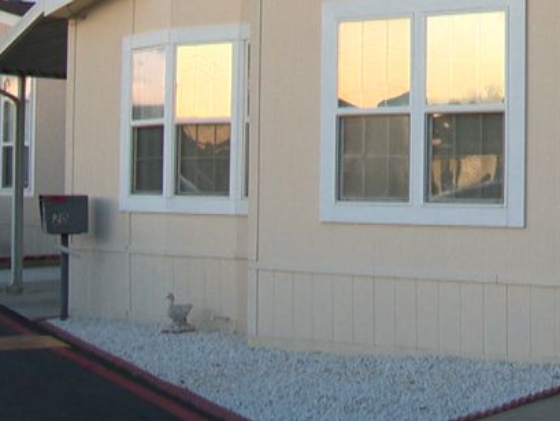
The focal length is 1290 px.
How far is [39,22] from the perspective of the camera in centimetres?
1433

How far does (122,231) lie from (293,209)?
9.16ft

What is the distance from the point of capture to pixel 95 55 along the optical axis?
13583 mm

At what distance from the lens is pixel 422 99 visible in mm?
10083

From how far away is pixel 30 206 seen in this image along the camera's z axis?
871 inches

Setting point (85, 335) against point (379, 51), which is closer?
point (379, 51)

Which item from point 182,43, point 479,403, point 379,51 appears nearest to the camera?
point 479,403

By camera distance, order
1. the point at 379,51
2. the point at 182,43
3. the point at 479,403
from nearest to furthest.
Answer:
the point at 479,403 → the point at 379,51 → the point at 182,43

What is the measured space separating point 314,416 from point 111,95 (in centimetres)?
596

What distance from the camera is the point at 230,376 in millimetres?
9879

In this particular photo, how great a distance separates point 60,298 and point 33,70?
3.69 metres

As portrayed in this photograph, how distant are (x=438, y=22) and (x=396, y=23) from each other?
0.38m

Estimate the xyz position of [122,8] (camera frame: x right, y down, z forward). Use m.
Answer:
(-1.57, -2.03, 13.17)

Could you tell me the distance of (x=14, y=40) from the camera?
15.0m

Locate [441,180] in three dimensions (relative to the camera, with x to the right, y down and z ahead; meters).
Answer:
(1.27, -0.23, 10.09)

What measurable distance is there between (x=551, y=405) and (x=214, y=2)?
552 cm

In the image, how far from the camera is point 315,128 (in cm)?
1074

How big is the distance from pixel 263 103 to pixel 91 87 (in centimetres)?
313

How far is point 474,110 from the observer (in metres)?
9.85

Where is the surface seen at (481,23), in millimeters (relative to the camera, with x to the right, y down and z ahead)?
(1546, -1435, 9806)

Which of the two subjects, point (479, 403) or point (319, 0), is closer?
point (479, 403)

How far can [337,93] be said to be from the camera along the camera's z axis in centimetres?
1062
